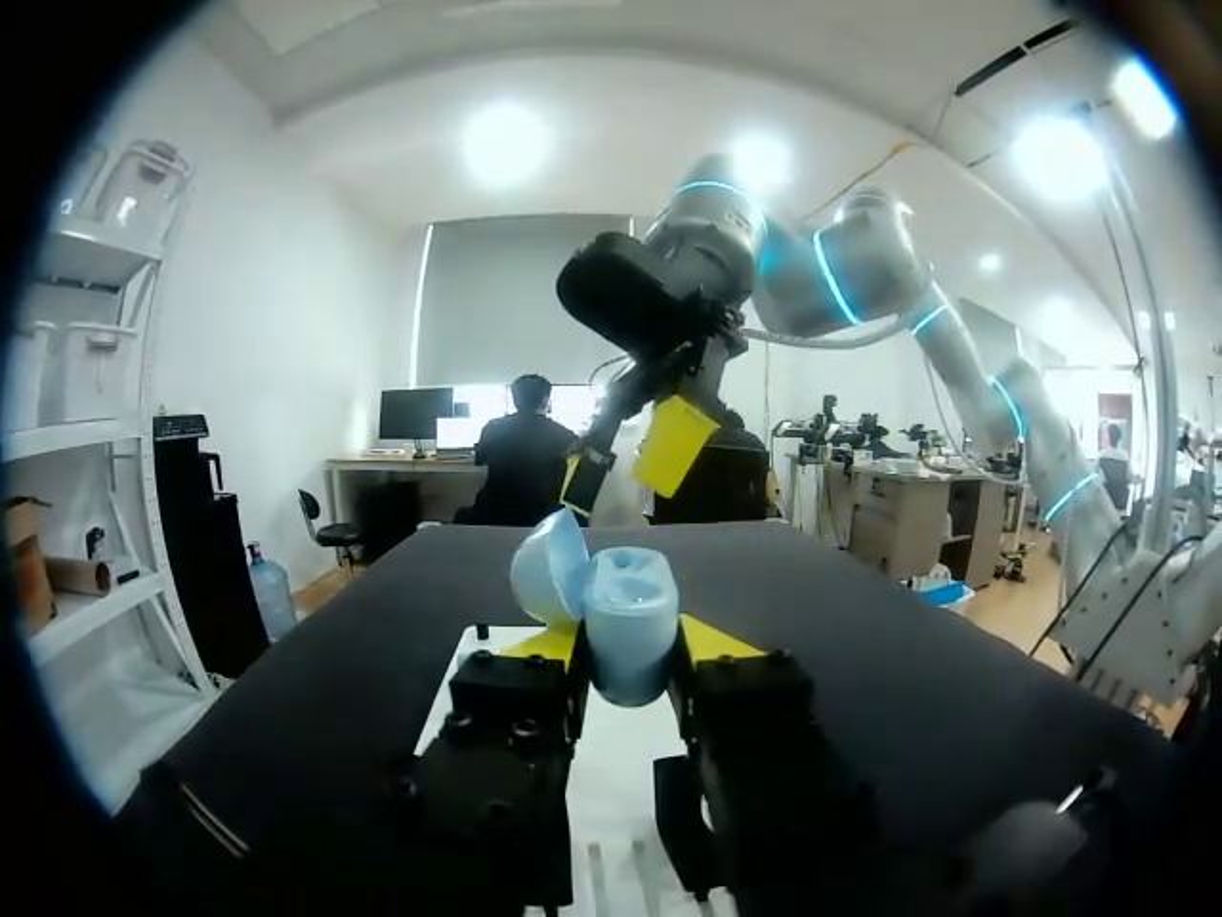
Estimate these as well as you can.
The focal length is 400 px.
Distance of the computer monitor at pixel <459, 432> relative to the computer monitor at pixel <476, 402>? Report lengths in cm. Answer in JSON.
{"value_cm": 37.6}

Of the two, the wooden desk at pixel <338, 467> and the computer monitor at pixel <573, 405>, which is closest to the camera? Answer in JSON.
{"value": "wooden desk"}

